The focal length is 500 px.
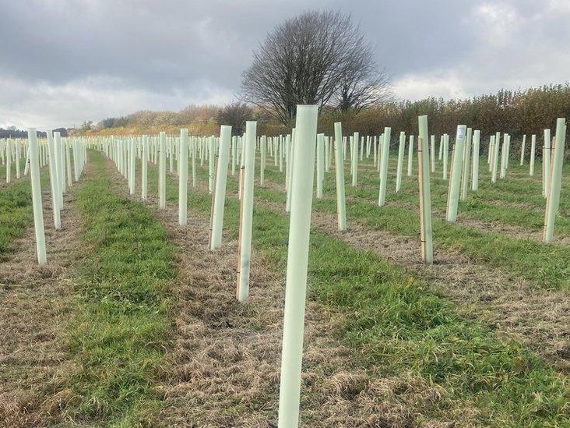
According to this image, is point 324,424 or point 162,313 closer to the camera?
point 324,424

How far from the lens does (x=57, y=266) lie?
534 cm

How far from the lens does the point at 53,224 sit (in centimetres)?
812

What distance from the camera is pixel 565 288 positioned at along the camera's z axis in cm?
470

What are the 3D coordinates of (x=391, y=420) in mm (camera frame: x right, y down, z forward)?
(538, 1050, 2598)

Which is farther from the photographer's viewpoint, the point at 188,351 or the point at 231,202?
the point at 231,202

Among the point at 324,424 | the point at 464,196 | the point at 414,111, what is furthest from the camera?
the point at 414,111

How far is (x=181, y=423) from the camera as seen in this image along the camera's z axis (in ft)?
8.24

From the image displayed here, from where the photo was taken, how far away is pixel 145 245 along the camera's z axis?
6.01 m

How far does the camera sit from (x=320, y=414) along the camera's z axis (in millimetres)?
2647

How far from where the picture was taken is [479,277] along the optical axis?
5.16 meters

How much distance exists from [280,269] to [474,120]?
21156 millimetres

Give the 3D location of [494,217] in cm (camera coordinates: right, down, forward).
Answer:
(349, 5, 866)

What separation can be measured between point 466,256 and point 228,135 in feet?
10.1

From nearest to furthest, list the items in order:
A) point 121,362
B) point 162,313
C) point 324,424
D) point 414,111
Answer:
point 324,424 → point 121,362 → point 162,313 → point 414,111

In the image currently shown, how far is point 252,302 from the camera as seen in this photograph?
431cm

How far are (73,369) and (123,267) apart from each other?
216cm

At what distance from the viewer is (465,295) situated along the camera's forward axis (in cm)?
457

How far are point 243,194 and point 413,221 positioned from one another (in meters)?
4.22

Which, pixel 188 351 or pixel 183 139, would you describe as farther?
pixel 183 139

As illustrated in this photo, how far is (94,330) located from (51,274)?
1.90 meters

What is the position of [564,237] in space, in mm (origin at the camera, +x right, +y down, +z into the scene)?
(3775, 316, 7048)

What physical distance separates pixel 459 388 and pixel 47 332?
9.26 ft
